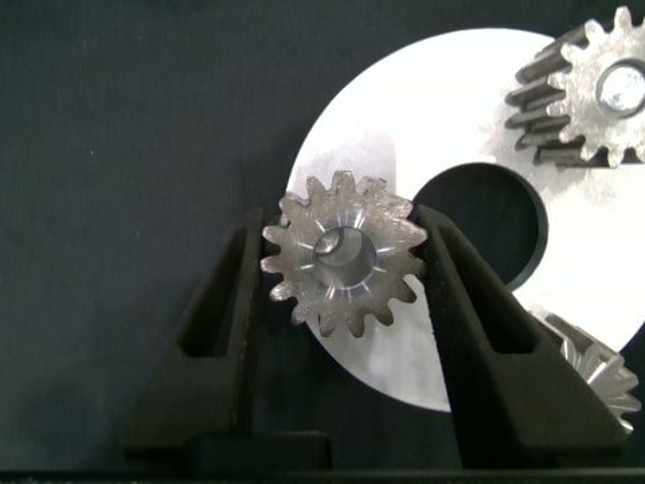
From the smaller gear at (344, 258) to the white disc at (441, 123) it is 7.2 cm.
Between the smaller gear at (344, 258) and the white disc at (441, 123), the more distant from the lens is the white disc.
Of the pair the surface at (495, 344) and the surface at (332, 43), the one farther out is the surface at (332, 43).
